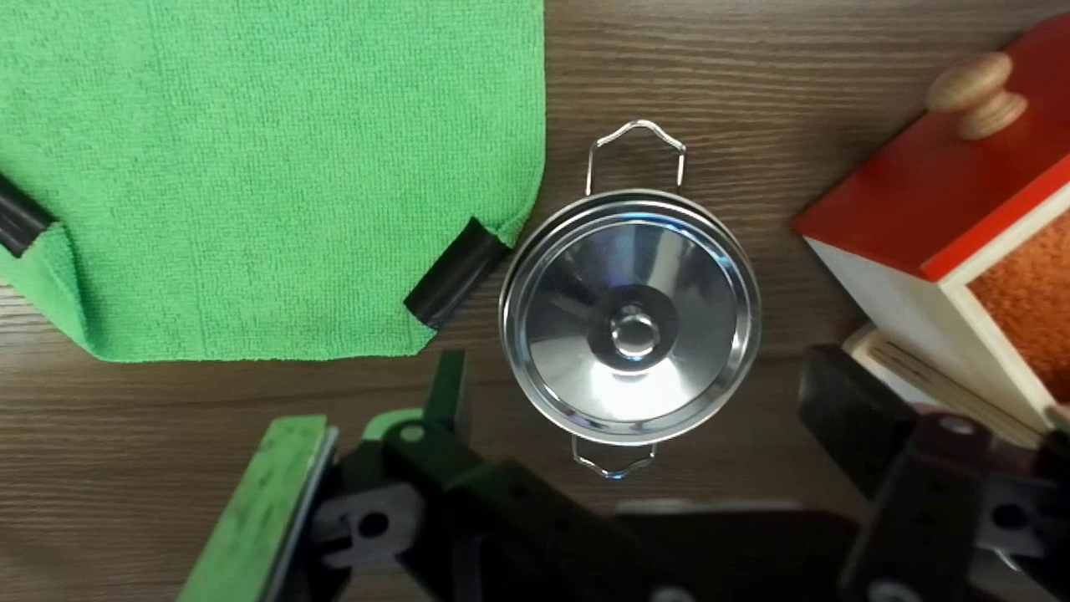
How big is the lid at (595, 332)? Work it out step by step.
Physical size ≈ 10.0 cm
Opposite edges: (514, 371), (747, 261)
Apparent size = √((747 - 514)² + (371 - 261)²) = 258 px
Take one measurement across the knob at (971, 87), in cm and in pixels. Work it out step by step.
Physical size ≈ 2.4 cm
Opposite edges: (959, 63), (994, 132)
Apparent size = √((994 - 959)² + (132 - 63)²) = 77 px
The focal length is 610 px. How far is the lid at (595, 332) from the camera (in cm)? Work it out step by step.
Distance from the camera = focal length · physical size / apparent size = 610 · 10.0 / 258 = 23.6 cm
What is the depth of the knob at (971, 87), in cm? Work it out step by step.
Distance from the camera = focal length · physical size / apparent size = 610 · 2.4 / 77 = 19.0 cm
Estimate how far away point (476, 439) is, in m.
0.284
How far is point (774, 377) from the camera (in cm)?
28.0
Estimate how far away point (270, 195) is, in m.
0.257
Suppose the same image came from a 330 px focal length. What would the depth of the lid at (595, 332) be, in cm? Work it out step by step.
Distance from the camera = focal length · physical size / apparent size = 330 · 10.0 / 258 = 12.8 cm
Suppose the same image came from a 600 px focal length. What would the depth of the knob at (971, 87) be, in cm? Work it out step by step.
Distance from the camera = focal length · physical size / apparent size = 600 · 2.4 / 77 = 18.7 cm
